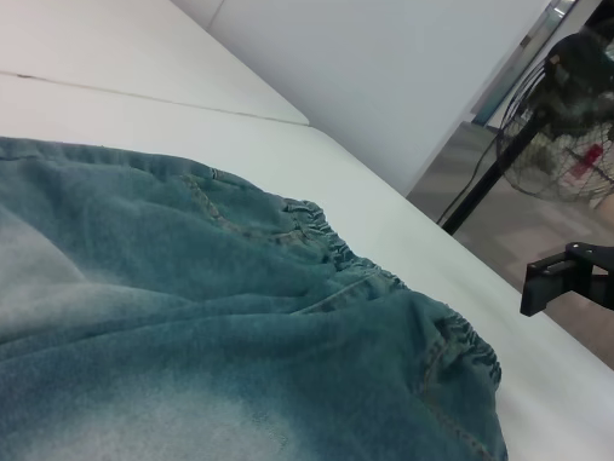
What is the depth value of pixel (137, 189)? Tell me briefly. Approximately 47.6 cm.
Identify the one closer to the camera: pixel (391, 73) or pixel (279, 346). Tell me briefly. Going with pixel (279, 346).
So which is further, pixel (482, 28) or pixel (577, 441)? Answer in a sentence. I think pixel (482, 28).
